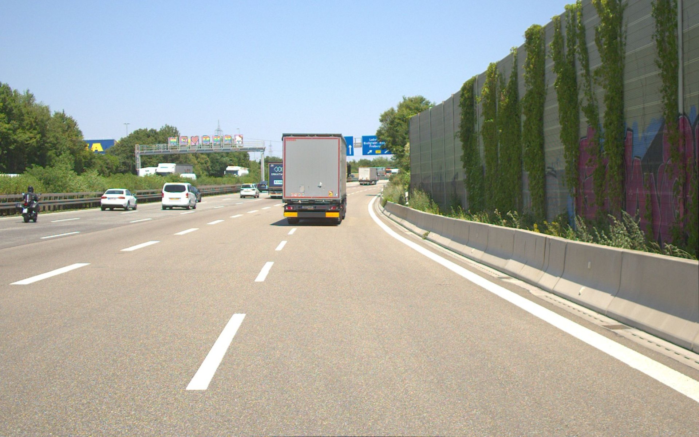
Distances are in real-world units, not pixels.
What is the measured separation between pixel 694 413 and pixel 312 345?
15.5ft

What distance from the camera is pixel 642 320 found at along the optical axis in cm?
1428

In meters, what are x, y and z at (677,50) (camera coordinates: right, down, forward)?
(5.34, -2.62, 20.13)

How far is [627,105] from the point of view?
23.3m

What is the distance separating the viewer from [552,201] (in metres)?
31.1

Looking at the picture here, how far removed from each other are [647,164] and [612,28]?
2980 millimetres

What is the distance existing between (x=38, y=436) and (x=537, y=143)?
25.3 meters

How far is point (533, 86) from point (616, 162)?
9957 millimetres

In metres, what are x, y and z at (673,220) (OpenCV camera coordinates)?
(5.40, 0.11, 20.65)

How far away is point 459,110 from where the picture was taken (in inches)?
2098

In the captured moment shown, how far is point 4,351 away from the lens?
12059 mm

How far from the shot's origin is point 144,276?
23.0 metres

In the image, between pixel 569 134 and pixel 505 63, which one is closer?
pixel 569 134

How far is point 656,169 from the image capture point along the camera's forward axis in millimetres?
21812

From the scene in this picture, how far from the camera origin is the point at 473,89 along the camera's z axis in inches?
1770

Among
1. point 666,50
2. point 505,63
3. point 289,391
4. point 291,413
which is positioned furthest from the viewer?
point 505,63

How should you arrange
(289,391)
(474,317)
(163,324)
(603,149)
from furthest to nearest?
(603,149)
(474,317)
(163,324)
(289,391)

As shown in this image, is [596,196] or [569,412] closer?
[569,412]

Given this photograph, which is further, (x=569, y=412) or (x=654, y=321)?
(x=654, y=321)

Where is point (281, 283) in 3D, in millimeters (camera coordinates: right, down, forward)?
(-1110, 1169, 21135)

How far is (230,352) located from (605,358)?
3.57 metres

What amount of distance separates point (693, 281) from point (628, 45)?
444 inches

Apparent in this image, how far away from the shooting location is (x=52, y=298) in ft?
59.0
